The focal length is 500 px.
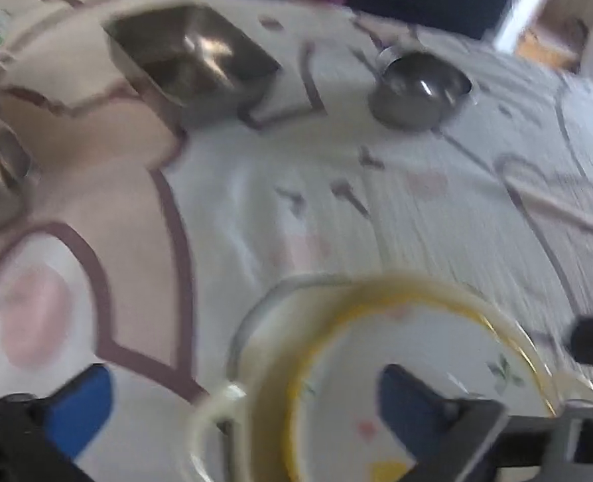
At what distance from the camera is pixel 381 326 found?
0.241m

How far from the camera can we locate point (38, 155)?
318mm

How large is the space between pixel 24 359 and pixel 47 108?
210 millimetres

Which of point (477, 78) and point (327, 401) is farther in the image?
point (477, 78)

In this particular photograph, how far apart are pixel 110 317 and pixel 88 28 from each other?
315 millimetres

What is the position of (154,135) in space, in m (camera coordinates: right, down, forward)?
(-0.106, -0.080, 0.359)

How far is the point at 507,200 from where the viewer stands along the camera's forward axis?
432 millimetres

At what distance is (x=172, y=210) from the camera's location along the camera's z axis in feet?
1.056

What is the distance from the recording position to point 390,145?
16.84 inches

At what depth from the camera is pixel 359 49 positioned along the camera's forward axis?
51.5 cm

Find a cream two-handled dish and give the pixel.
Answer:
(221, 443)

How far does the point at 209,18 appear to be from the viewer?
412mm

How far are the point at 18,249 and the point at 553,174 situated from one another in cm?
50.8

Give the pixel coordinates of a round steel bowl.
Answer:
[420,91]

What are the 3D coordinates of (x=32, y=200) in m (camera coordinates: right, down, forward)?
(-0.174, -0.028, 0.294)

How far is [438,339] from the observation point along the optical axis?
9.80 inches

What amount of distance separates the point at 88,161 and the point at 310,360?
0.219 meters

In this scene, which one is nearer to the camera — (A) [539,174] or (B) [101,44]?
(B) [101,44]
